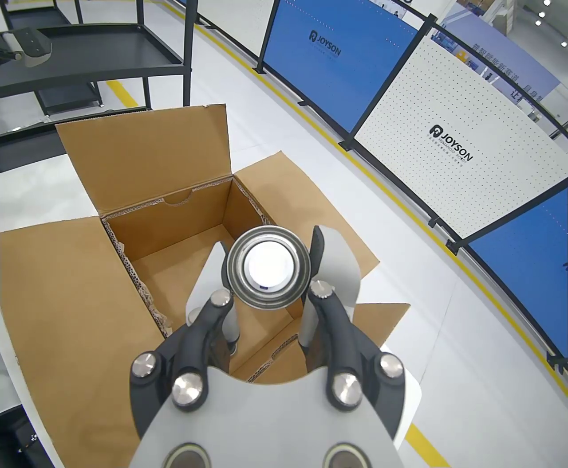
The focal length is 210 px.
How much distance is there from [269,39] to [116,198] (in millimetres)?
3027

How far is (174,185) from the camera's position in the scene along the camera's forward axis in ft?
1.14

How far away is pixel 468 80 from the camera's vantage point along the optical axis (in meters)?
1.46

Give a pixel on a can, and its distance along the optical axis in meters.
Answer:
[269,271], 0.105 meters

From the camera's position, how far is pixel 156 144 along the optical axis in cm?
30.2

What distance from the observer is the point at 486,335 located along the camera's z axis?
1.51 metres

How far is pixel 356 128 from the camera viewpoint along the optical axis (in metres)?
2.19

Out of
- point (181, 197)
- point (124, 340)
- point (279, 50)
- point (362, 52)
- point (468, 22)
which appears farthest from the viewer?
point (279, 50)

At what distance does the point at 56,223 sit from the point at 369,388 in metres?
0.37

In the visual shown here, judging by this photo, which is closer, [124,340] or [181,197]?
[124,340]

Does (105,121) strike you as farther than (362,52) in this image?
No

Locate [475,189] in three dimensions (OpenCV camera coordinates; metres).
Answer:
(1.681, -0.393, 1.727)

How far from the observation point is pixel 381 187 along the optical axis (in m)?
2.10

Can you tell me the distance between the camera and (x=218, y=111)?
1.110ft

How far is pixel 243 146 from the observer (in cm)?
166.1

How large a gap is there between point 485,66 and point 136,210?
2.34 meters

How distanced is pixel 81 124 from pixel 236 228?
31.0cm

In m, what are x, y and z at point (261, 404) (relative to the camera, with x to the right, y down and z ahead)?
(-0.005, 0.044, 0.055)
